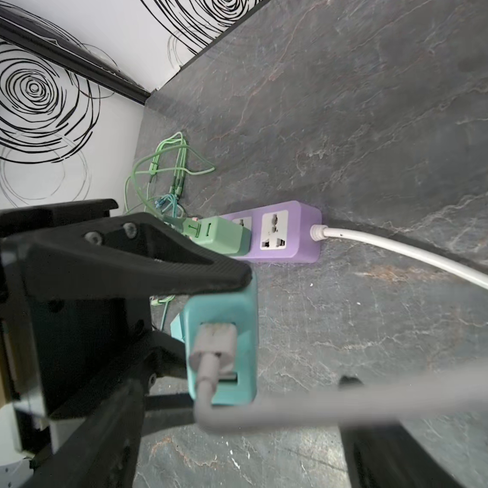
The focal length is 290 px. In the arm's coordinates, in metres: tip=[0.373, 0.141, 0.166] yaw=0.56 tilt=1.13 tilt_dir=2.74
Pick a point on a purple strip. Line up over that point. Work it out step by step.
Purple strip: pixel (285, 234)
Going straight down, the gripper lands at: (417, 367)
Gap right in the image: about -0.077 m
Gap up in the image: about 0.100 m
Image right, in the arm's axes = (cos(yaw), sin(yaw)) = (cos(0.56), sin(0.56)) = (0.847, 0.531)
Image up, in the arm's axes = (-sin(yaw), cos(yaw)) = (-0.531, 0.847)
Move = gap right * image right + gap up * image up = -0.077 * (0.847, 0.531) + 0.100 * (-0.531, 0.847) = (-0.118, 0.044) m
Target = tip + move = (0.373, 0.141) + (-0.118, 0.044) = (0.255, 0.185) m
Length of the move = sqrt((-0.118)^2 + 0.044^2) = 0.126 m
Already lined up (within 0.02 m)? 0.126 >= 0.02, so no
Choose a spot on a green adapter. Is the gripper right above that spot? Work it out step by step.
Green adapter: pixel (218, 236)
Going straight down, the gripper lands at: (417, 367)
Gap right in the image: about -0.124 m
Gap up in the image: about 0.102 m
Image right, in the arm's axes = (cos(yaw), sin(yaw)) = (cos(0.56), sin(0.56)) = (0.847, 0.531)
Image up, in the arm's axes = (-sin(yaw), cos(yaw)) = (-0.531, 0.847)
Move = gap right * image right + gap up * image up = -0.124 * (0.847, 0.531) + 0.102 * (-0.531, 0.847) = (-0.159, 0.021) m
Target = tip + move = (0.373, 0.141) + (-0.159, 0.021) = (0.214, 0.162) m
Length of the move = sqrt((-0.159)^2 + 0.021^2) = 0.160 m
Lined up (within 0.02 m)? 0.160 >= 0.02, so no
